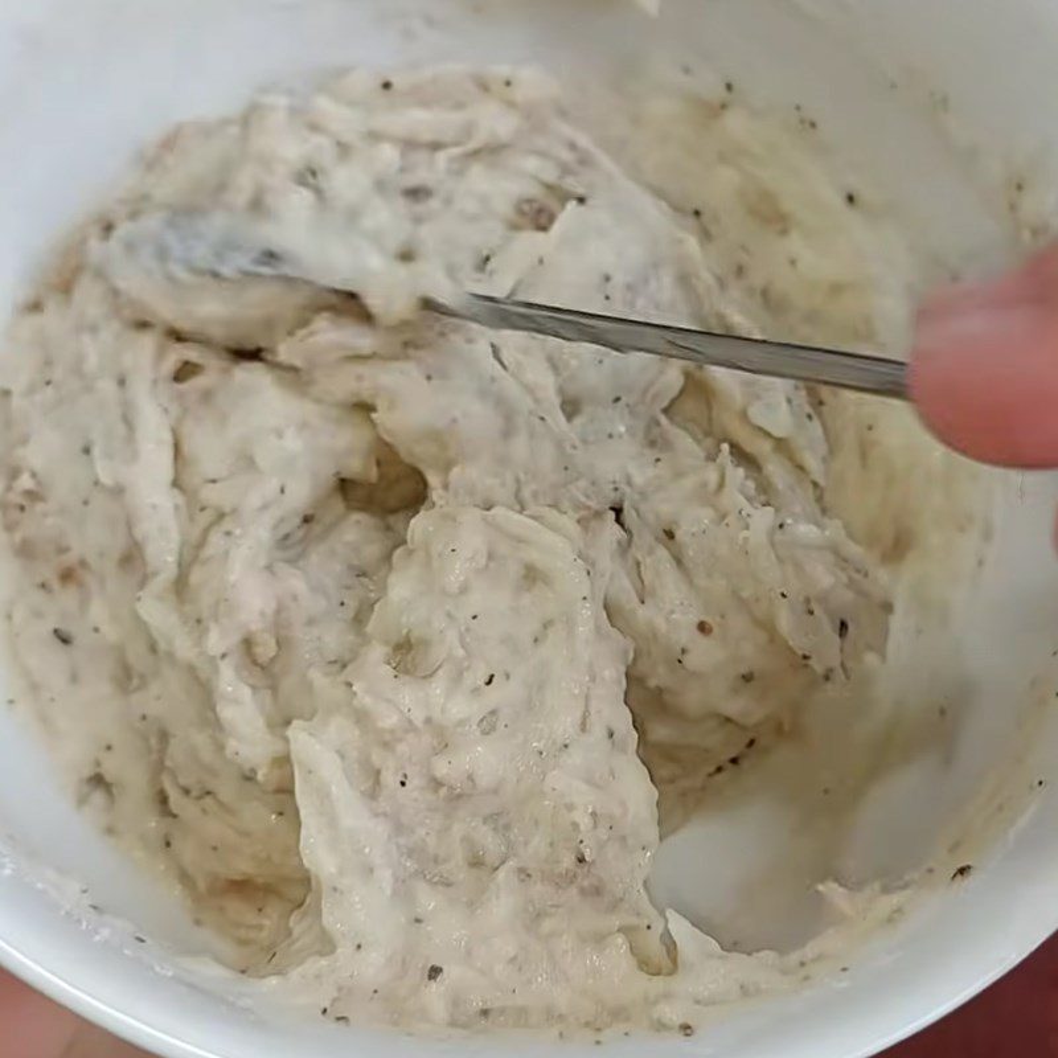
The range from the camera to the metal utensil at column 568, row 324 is 30.5 cm.
